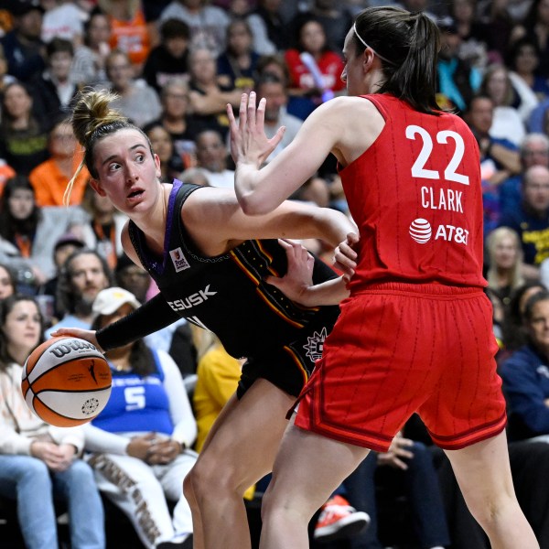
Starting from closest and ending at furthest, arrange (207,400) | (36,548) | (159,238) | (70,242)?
(159,238) < (36,548) < (207,400) < (70,242)

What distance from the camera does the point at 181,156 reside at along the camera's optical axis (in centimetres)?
1554

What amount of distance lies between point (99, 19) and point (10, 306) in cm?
762

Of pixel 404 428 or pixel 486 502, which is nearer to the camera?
pixel 486 502

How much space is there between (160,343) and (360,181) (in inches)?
262

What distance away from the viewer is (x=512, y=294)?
13.5 metres

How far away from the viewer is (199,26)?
19026mm

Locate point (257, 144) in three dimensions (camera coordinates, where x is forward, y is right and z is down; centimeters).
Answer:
(581, -5, -42)

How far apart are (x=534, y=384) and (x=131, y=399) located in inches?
98.4

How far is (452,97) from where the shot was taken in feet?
62.2

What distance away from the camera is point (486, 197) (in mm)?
16779

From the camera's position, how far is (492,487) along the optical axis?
5.74 m

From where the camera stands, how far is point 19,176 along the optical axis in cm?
1343

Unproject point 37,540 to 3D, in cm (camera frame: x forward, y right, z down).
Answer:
(933, -123, 138)

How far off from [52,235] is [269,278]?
7.10 meters

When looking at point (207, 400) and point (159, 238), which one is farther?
point (207, 400)

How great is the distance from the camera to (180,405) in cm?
1085

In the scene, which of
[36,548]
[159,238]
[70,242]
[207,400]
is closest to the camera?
[159,238]

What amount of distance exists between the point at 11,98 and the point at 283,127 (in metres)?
8.81

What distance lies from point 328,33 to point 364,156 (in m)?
14.6

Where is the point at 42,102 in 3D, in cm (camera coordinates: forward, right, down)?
(1595, -206, -152)

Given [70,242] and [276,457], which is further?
[70,242]

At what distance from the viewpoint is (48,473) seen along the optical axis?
9.68m
